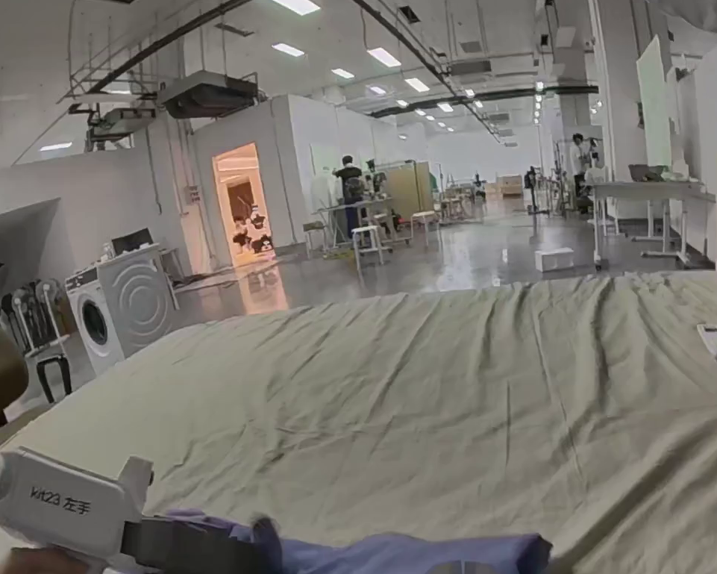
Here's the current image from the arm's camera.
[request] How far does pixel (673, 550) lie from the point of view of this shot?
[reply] From the viewpoint of this photo, pixel (673, 550) is 233 mm away.
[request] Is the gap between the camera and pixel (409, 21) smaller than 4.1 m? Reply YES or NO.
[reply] NO
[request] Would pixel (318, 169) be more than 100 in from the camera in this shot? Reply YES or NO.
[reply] YES
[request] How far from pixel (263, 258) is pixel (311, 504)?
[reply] Pixel (311, 504) and pixel (263, 258) are 7711 mm apart.
